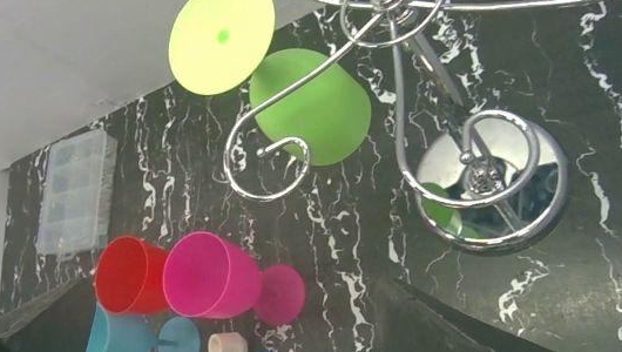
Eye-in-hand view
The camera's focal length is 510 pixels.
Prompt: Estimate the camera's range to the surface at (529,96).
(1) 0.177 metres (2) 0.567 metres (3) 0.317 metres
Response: 2

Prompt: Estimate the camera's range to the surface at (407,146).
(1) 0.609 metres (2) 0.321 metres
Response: 1

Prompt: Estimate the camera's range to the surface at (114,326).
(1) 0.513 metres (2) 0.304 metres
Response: 1

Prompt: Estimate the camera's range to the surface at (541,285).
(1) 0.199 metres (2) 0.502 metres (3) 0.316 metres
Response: 2

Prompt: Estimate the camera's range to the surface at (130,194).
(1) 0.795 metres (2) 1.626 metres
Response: 1

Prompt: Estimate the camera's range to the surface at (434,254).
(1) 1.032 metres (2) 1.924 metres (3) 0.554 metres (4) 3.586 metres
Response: 3

